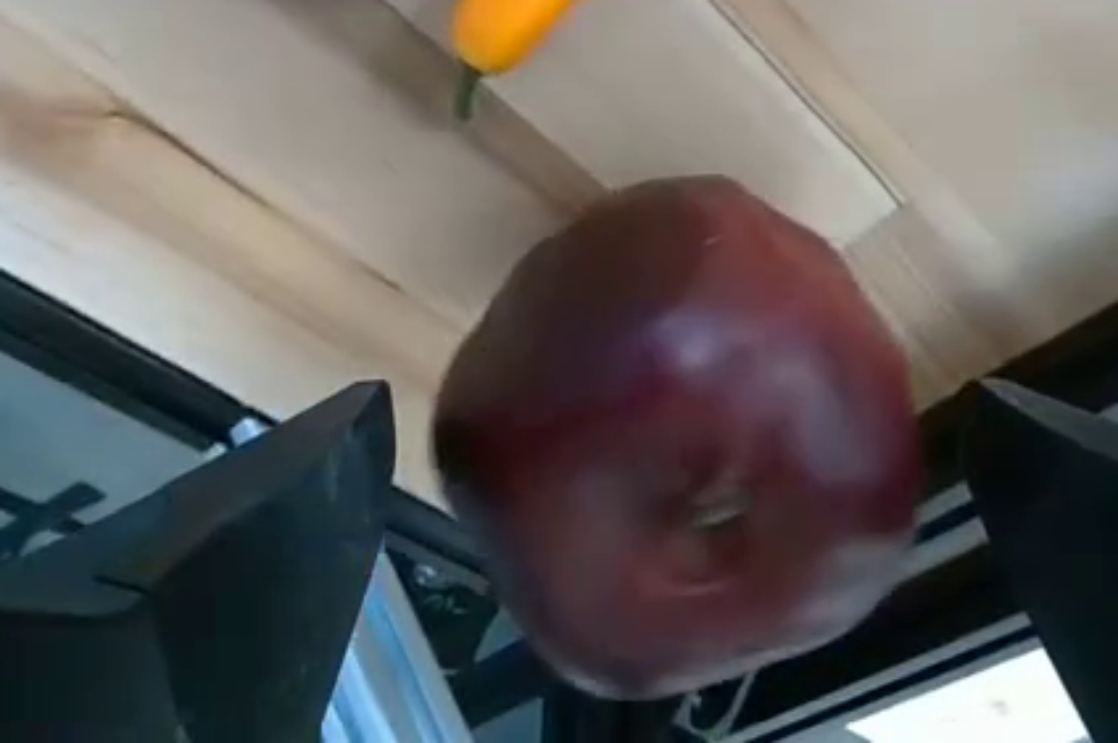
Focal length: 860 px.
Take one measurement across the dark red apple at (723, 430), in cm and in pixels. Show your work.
Actual size ≈ 5.9 cm
Edge pixels: (470, 537), (903, 355)
Size in pixels = √((903 - 470)² + (537 - 355)²) = 470 px
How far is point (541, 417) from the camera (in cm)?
10.1
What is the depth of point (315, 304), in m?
0.17
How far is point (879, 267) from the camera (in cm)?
16.3
